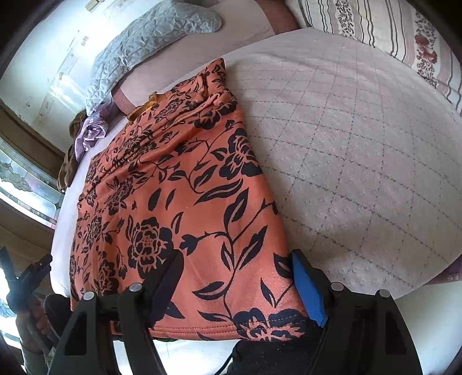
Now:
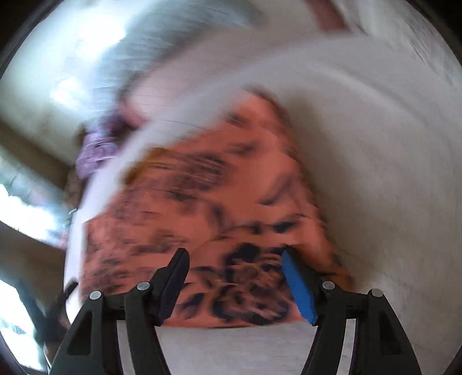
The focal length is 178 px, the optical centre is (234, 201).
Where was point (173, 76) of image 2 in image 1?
[155, 71]
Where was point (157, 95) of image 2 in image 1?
[142, 87]
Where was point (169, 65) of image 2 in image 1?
[153, 63]
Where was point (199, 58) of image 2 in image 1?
[175, 57]
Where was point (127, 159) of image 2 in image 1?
[115, 136]
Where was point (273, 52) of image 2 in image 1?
[233, 50]
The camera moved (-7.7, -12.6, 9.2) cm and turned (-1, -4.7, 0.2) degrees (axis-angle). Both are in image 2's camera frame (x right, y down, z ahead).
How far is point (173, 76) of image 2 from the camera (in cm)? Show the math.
Same point in image 1: (155, 71)
Lens distortion: too large to triangulate
Depth by eye ≈ 41.9 cm
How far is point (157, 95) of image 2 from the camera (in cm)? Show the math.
Same point in image 1: (142, 87)
Lens distortion: too large to triangulate
Depth by eye ≈ 46.8 cm
